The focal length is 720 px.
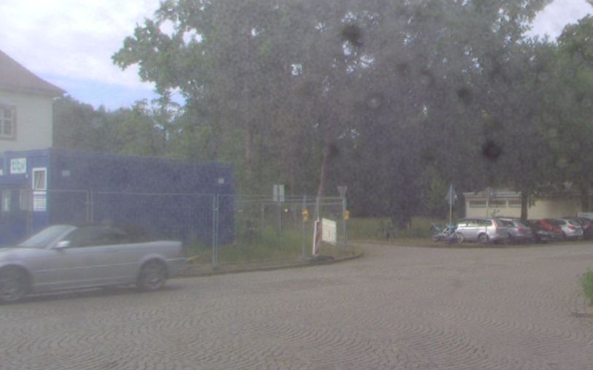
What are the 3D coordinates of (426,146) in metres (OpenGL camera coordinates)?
(8.01, 2.34, -43.79)

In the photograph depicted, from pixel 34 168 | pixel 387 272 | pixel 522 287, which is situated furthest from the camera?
pixel 34 168

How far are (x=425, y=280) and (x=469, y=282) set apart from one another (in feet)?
3.50

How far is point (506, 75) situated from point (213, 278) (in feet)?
136

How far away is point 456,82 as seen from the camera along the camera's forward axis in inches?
1568

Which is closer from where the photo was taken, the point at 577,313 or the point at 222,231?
the point at 577,313

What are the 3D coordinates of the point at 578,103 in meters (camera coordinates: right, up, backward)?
(21.16, 6.02, -51.55)

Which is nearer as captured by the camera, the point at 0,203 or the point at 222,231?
the point at 0,203

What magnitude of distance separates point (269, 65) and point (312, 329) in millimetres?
37444

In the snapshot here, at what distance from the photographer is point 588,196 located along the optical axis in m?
58.4

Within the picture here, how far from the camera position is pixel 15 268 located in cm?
1324

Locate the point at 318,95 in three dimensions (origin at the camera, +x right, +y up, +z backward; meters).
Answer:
(1.31, 4.62, -39.42)

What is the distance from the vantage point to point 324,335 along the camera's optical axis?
9306 millimetres

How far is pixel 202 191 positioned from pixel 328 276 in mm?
7536

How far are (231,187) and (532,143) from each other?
33.4 m

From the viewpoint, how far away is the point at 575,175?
58.5 metres

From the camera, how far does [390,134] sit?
45.6m

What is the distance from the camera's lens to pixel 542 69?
5110 cm

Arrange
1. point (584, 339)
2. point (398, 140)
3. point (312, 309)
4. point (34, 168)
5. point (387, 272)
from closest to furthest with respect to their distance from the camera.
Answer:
point (584, 339)
point (312, 309)
point (387, 272)
point (34, 168)
point (398, 140)

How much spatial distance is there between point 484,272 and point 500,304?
662cm

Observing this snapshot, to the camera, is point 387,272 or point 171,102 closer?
point 387,272

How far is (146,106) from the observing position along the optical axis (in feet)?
244

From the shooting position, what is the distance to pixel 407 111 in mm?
37528
